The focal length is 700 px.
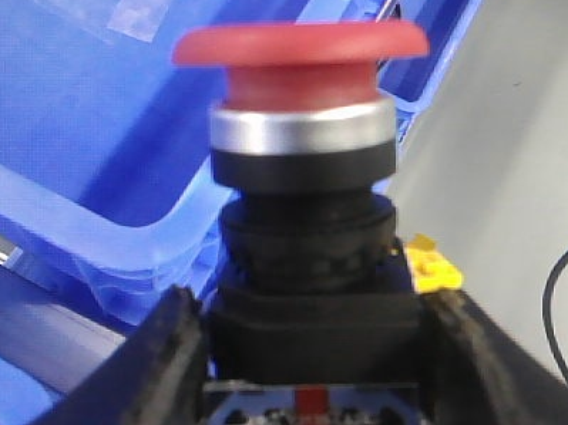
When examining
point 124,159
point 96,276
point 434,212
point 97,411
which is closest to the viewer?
point 97,411

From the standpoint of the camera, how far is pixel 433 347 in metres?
0.10

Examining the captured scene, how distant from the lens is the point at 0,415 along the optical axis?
22.8 cm

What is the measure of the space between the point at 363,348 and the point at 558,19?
1.74 meters

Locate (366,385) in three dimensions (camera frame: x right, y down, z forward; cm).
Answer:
(1.2, 2.6, 10.6)

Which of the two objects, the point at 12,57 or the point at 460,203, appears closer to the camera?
the point at 12,57

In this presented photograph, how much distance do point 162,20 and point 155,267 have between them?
0.27m

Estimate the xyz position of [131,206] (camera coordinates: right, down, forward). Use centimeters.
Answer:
(-9.0, -0.4, 41.7)

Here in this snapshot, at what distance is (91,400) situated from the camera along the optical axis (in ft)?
0.26

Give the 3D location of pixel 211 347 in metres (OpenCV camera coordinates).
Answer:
(-0.011, 0.021, 0.111)

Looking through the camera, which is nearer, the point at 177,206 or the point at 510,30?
the point at 177,206

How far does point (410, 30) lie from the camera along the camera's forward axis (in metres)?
0.10

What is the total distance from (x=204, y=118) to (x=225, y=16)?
0.08m

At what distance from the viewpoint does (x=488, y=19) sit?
5.373ft

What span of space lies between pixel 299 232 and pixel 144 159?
33.7 cm

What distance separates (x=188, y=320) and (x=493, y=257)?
1364 millimetres

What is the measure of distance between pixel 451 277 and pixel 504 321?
1.30 metres

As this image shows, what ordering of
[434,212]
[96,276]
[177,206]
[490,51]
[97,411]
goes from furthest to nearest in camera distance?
[490,51]
[434,212]
[96,276]
[177,206]
[97,411]

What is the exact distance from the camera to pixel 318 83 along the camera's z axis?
9.9 cm

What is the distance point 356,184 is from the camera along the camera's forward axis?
4.10 inches

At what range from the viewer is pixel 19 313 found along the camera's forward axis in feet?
1.02

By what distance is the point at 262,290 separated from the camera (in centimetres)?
11.0

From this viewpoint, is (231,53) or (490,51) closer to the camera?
(231,53)
